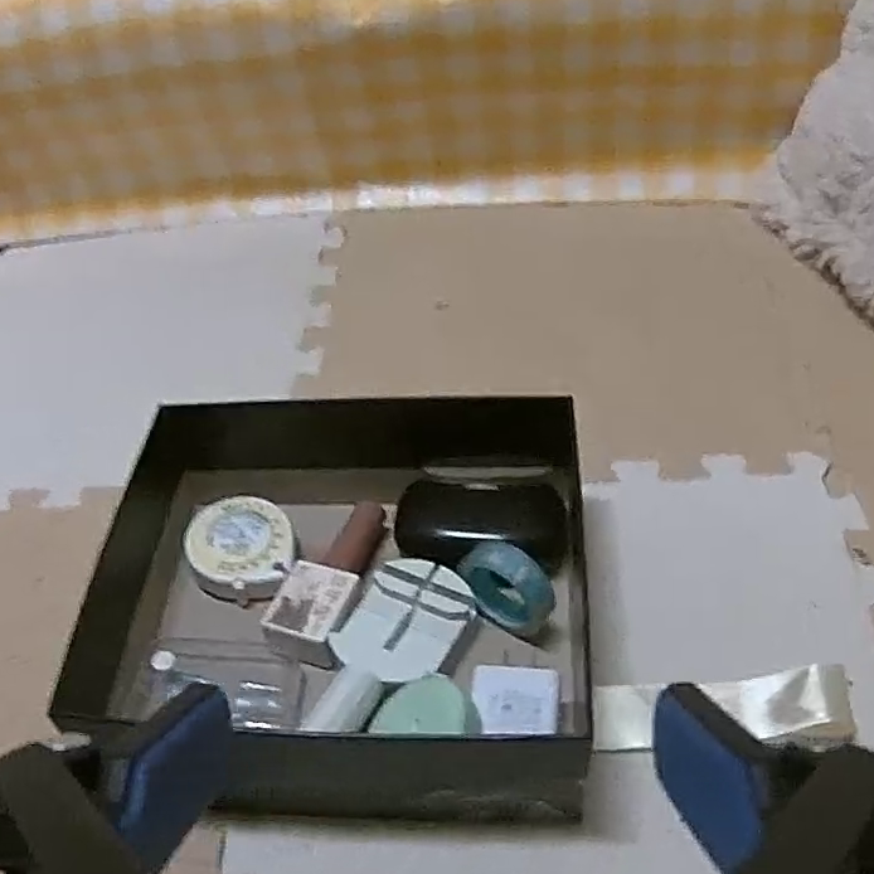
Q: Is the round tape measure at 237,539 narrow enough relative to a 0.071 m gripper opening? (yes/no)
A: yes
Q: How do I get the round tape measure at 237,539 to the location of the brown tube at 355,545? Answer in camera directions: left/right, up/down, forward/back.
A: right: 0.057 m; down: 0.002 m; back: 0.004 m
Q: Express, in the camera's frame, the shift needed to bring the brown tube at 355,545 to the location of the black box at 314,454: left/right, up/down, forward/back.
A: left: 0.022 m; up: 0.043 m; forward: 0.020 m
